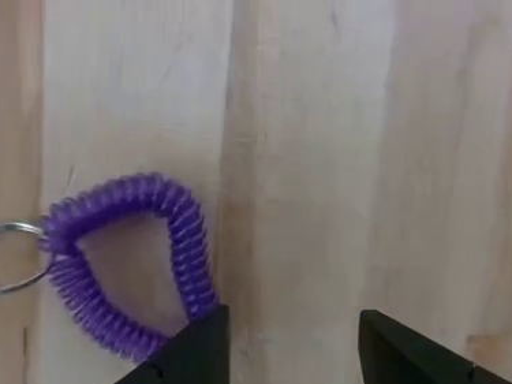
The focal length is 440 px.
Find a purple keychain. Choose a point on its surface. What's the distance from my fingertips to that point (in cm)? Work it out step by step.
Where the fingertips would meet: pixel (301, 327), depth ≈ 11.0 cm
Purple keychain: pixel (142, 193), depth ≈ 11.1 cm
Ahead = object depth - fingertip depth = 11.1 - 11.0 = 0.1 cm
Right of the fingertips ≈ -4.0 cm
Down from the fingertips ≈ -3.3 cm
Straight-line distance = sqrt(ahead^2 + right^2 + down^2) = sqrt(0.1^2 + (-4.0)^2 + (-3.3)^2) = 5.2 cm
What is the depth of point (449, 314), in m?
0.157
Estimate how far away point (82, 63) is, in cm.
10.6
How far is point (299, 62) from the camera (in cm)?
12.3
